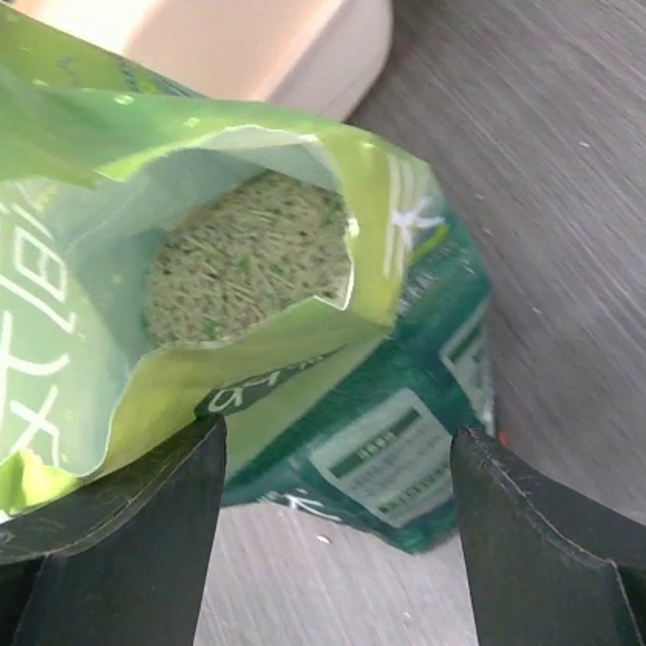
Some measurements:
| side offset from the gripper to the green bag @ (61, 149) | Left: 5.7 centimetres |
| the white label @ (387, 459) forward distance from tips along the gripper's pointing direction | 3.3 centimetres |
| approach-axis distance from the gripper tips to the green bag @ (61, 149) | 3.3 centimetres |
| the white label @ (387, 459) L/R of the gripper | Right |
